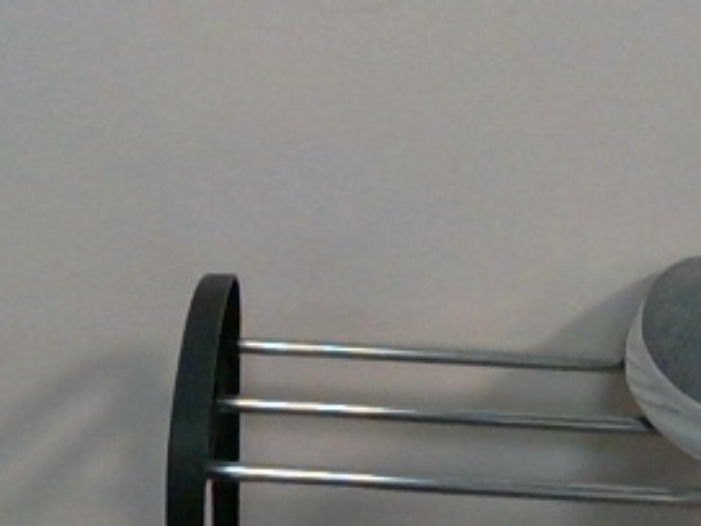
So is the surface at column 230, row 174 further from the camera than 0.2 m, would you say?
Yes
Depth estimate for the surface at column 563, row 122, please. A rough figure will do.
0.54 m
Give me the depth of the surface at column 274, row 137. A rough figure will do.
0.55 m
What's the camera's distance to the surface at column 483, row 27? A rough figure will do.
0.52 m
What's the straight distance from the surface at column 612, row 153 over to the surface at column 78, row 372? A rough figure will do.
0.33 m
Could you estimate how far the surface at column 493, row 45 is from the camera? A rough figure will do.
0.53 m
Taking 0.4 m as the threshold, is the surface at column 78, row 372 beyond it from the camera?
Yes
